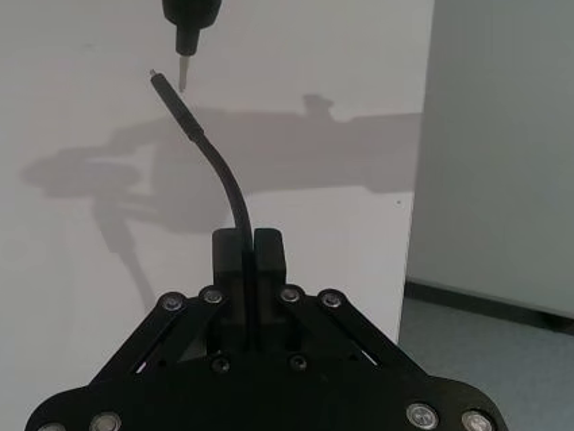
> What's the distance to pixel [449, 335] from the camera position?
about 1266 millimeters
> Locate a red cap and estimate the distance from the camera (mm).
not in this picture
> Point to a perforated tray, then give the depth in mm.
perforated tray not visible
> Give a pixel on a white panel, and its distance along the optical axis in mm.
[542, 88], 858 millimeters
> Tell which is farther away: pixel [42, 76] or pixel [127, 430].
pixel [42, 76]
